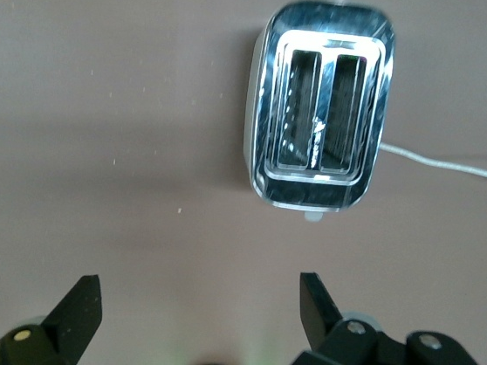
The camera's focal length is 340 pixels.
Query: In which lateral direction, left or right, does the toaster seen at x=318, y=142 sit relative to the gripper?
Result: Pretty sure it's right.
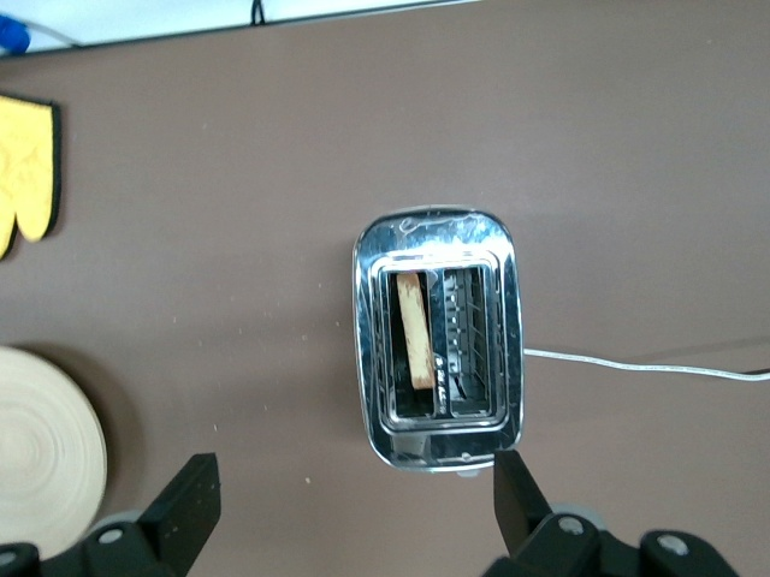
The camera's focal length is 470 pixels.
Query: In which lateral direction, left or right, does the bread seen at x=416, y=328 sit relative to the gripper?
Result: Pretty sure it's right.
